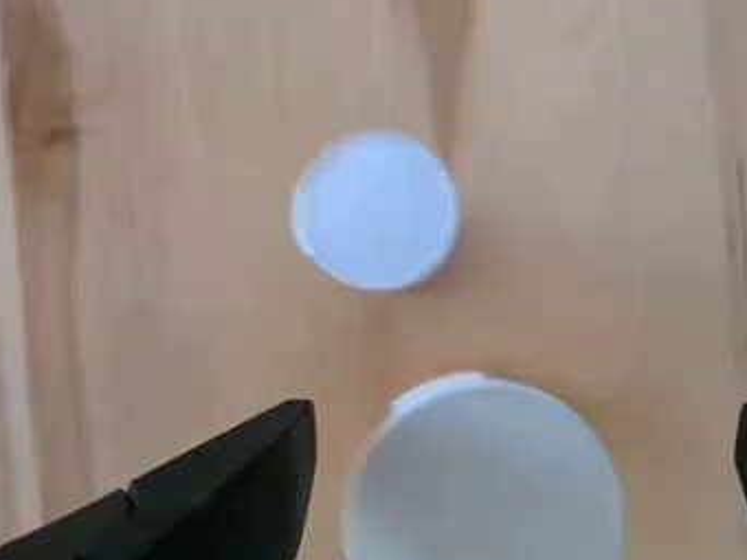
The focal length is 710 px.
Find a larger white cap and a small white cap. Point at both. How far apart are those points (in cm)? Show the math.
Larger white cap: at (484, 510), depth ≈ 12.3 cm
Small white cap: at (374, 209), depth ≈ 12.2 cm
Difference across the image ≈ 5.5 cm
Depth difference = 12.3 − 12.2 = 0.1 cm
Total distance = √(difference across the image² + depth difference²) = √(5.5² + 0.1²) = 5.5 cm
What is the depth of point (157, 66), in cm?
17.7
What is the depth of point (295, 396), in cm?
18.1
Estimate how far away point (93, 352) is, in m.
0.18
